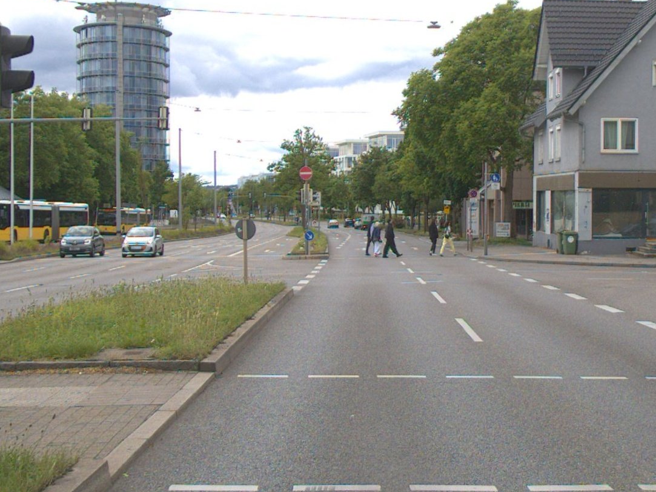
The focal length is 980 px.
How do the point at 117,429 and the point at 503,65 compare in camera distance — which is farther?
the point at 503,65

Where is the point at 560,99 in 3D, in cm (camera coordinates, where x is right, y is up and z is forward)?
(1135, 686, 4707)

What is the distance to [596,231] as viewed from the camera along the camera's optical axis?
4341 centimetres

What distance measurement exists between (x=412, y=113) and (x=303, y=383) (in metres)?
54.2

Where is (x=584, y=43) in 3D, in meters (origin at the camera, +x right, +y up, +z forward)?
(12.43, 9.32, 46.42)

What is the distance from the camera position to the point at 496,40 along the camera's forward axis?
196 feet

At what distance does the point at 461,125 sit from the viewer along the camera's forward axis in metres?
58.0

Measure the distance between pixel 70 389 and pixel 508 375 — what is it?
168 inches

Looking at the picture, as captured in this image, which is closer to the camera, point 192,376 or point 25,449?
point 25,449

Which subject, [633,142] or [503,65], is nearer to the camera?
[633,142]

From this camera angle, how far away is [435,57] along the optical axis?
212ft

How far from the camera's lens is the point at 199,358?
999 cm

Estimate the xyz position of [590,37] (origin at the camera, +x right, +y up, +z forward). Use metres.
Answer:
(12.76, 9.68, 46.62)

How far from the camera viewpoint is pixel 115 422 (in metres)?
7.45

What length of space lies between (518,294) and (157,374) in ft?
41.9

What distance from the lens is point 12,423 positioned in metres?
7.45

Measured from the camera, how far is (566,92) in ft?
152

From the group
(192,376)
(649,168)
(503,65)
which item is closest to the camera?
(192,376)

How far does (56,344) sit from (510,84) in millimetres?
51261

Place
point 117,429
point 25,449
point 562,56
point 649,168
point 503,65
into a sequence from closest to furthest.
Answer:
point 25,449, point 117,429, point 649,168, point 562,56, point 503,65

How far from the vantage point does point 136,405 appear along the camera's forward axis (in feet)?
26.9

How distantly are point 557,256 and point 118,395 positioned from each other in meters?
34.2

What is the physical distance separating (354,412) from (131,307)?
6.30 metres
